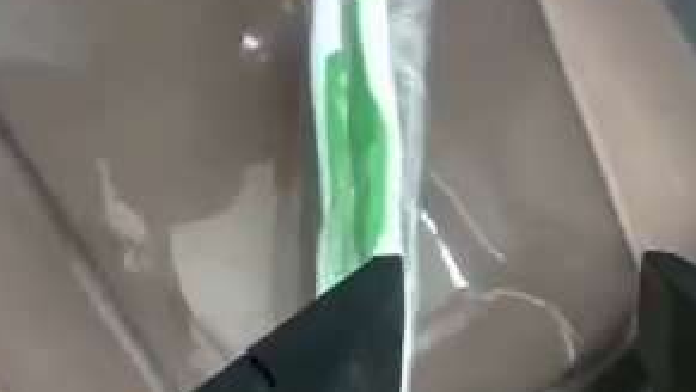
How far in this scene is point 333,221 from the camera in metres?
0.167

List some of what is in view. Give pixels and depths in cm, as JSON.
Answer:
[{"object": "green toothbrush", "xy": [362, 22], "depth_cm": 16.1}]

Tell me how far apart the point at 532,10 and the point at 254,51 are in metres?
0.067

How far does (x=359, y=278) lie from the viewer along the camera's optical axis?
0.323 feet

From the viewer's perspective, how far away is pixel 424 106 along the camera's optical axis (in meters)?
0.183

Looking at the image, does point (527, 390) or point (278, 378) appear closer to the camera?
point (278, 378)

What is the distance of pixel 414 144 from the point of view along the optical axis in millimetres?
184

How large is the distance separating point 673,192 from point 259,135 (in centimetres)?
11.2

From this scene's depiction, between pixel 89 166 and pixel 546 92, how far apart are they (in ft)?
0.350

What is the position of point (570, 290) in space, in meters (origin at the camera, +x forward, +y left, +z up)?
(0.205, -0.060, -0.025)

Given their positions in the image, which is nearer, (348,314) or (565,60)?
(348,314)

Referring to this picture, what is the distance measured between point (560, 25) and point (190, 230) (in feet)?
0.330

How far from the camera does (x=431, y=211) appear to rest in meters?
0.191

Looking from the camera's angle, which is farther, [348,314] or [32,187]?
[32,187]

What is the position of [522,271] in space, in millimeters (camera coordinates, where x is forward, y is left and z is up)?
(200, -46, -20)

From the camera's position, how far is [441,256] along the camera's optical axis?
194 millimetres

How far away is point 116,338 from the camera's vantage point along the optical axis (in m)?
0.183

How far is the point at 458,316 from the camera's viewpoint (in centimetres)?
19.9
